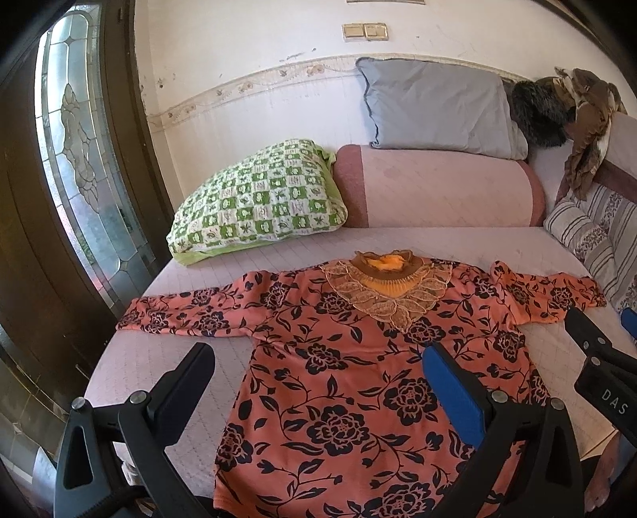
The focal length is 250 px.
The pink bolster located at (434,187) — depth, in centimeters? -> 66.3 cm
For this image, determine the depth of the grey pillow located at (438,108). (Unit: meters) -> 0.626 m
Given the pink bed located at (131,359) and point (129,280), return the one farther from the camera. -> Point (129,280)
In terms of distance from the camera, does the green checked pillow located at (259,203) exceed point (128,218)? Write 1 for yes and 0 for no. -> 0
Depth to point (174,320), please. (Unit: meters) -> 0.467 m
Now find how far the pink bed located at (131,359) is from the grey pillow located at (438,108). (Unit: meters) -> 1.138 m
